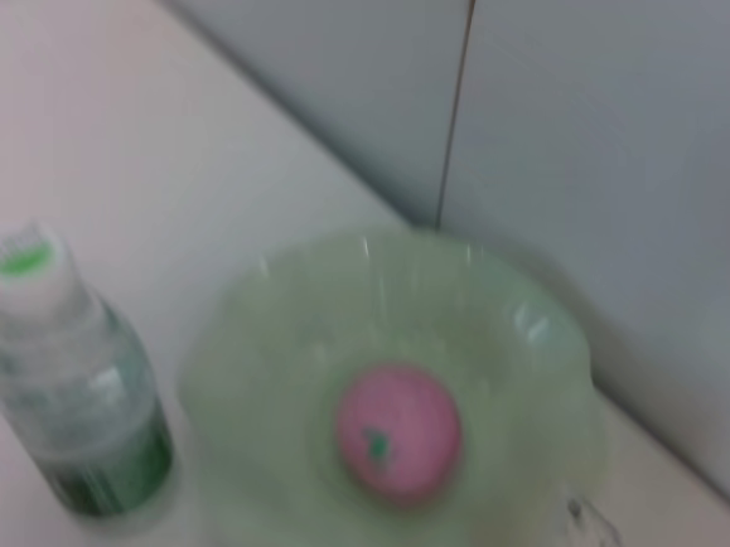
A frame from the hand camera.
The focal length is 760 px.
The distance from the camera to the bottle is 30.3 cm.
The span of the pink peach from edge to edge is 6.7 cm.
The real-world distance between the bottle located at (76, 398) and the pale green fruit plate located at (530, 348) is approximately 23.7 cm.
